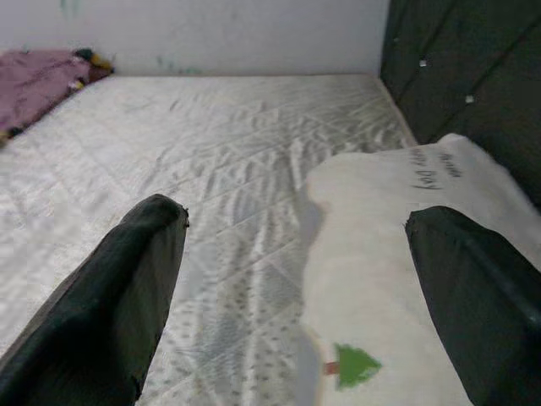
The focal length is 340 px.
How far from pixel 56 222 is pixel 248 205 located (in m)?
0.365

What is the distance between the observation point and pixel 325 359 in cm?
32.8

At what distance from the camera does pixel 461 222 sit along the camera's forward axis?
0.085m

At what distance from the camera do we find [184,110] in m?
1.047

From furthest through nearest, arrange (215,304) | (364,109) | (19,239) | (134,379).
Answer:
(364,109), (19,239), (215,304), (134,379)

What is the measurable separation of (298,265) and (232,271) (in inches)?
4.22

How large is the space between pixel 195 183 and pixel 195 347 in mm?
376

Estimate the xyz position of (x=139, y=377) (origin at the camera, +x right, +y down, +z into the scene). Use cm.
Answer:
(-2.8, 3.7, 7.3)

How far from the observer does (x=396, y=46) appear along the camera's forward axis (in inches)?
40.27

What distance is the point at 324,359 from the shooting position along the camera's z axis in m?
0.330

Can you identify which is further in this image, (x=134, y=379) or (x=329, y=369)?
(x=329, y=369)

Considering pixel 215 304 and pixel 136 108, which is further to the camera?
pixel 136 108

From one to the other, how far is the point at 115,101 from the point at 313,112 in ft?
2.101

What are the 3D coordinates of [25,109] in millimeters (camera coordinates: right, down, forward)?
(-743, -278, 1044)

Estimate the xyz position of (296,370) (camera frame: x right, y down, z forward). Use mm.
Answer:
(32, 211, 429)

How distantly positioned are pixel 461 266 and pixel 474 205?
37.2cm

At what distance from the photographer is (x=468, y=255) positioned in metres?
0.074

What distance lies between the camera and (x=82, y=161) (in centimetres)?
83.0

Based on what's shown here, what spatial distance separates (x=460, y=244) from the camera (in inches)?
3.05

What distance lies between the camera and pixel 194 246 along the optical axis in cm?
59.7

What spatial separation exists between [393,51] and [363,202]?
2.605 feet

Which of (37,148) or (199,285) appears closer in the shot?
(199,285)

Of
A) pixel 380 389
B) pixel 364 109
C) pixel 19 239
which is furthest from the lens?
pixel 364 109
